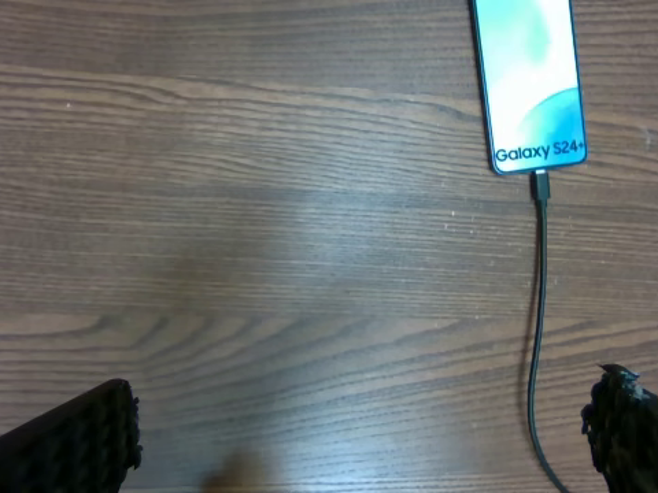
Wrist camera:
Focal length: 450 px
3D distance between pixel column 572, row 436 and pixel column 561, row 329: 88mm
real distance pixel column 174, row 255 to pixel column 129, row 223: 37mm
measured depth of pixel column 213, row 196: 313mm
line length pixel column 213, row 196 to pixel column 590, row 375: 321mm
